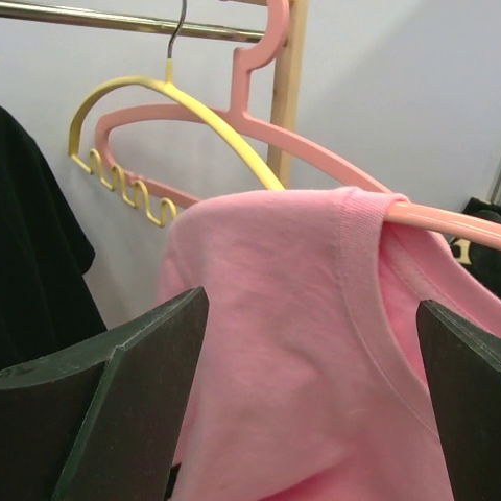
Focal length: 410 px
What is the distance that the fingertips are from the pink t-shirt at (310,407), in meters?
0.104 m
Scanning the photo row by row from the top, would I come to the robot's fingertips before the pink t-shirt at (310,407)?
yes
